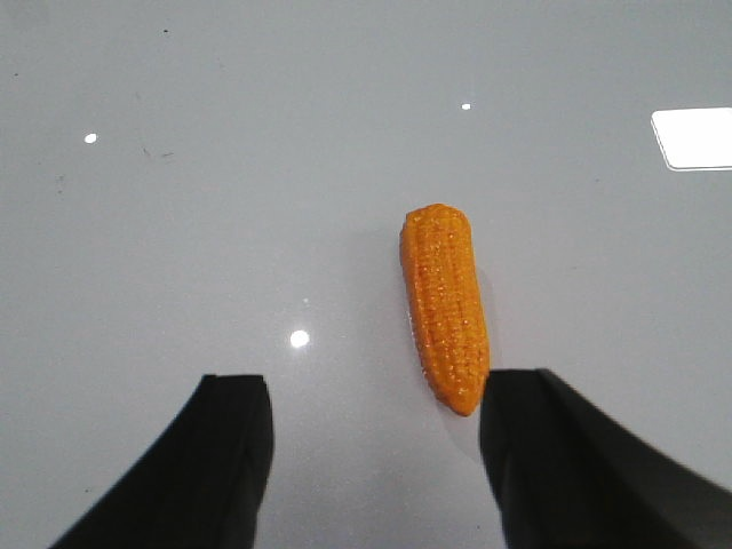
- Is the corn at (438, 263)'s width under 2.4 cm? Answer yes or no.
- no
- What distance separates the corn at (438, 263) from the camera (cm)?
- 32.9 cm
